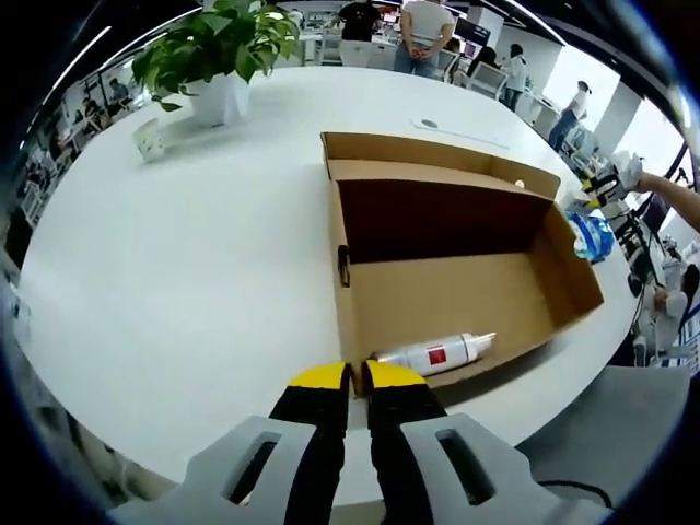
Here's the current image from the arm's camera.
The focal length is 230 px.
Prompt: what depth is the white round bench near (186, 252) at
Use m. Roughly is fine.
Response: It's roughly 0.22 meters from the lens.

Prompt: depth from camera for the shoe box near (459, 263)
Use m. Roughly is fine.
Response: Estimated at 0.25 meters.

Prompt: From the camera's point of view, is the spot at pixel (352, 141) or the red label near (432, 353) farther away?
Response: The spot at pixel (352, 141) is more distant.

Prompt: Say the depth of the spot at pixel (314, 94). Use m. Roughly is fine.
Response: Somewhere near 0.49 meters.

Prompt: The spot at pixel (231, 91) is how far from the camera? Use m. Roughly is fine.
Response: Approximately 0.32 meters.

